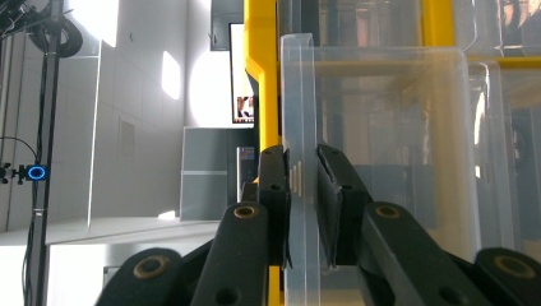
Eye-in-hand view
Give the depth of the spot at (125, 235) relative to the camera.
5.1 feet
How far back from the lens is the spot at (165, 231)?
5.5 feet
Tell me the distance from the camera to the spot at (329, 226).
0.3 feet
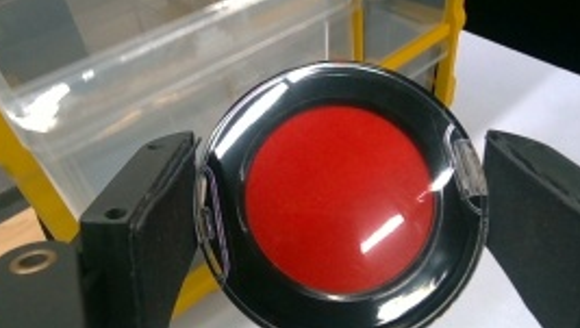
Give the depth of the spot at (129, 211) relative to the camera.
0.2 feet
How far back from the lens is the spot at (5, 7)?
0.5 feet
Tell me the distance from the camera to the spot at (168, 281).
0.3 feet
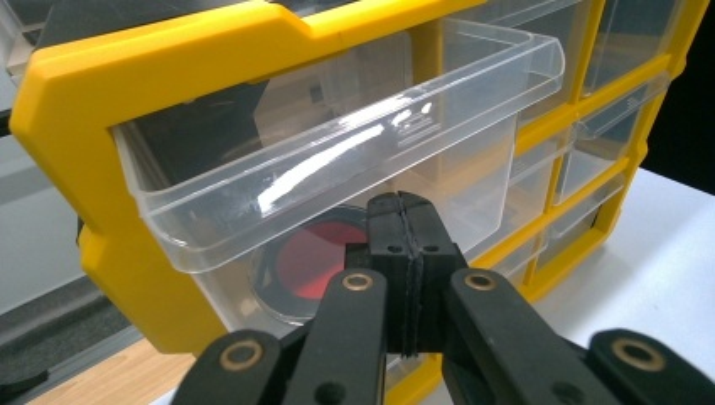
Give the depth of the spot at (24, 139) relative to the camera.
0.3 feet
How far back from the lens is the spot at (405, 211)?
0.4 feet
Tell me the distance from the camera to the spot at (64, 228).
3.9 feet
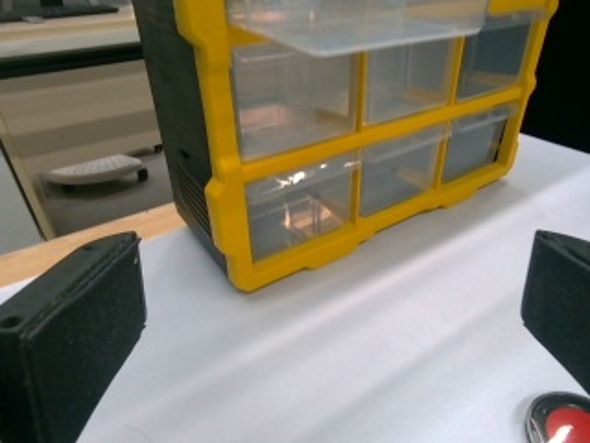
Give the depth of the spot at (126, 410) relative to the camera.
0.9 feet
How far back from the lens is the spot at (129, 384)?
0.9 feet
Tell me the distance from the camera to the spot at (460, 43).
1.2 feet
